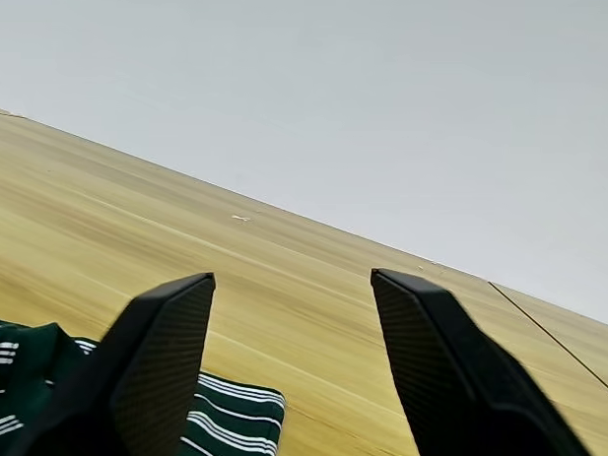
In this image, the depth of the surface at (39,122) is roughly 29.5 in.
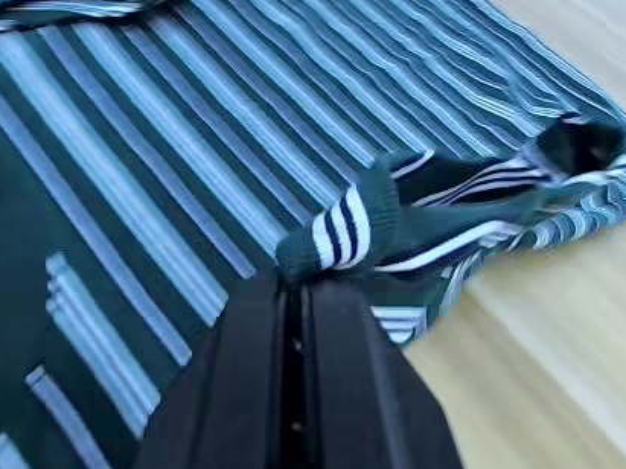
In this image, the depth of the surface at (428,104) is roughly 10.2 in.
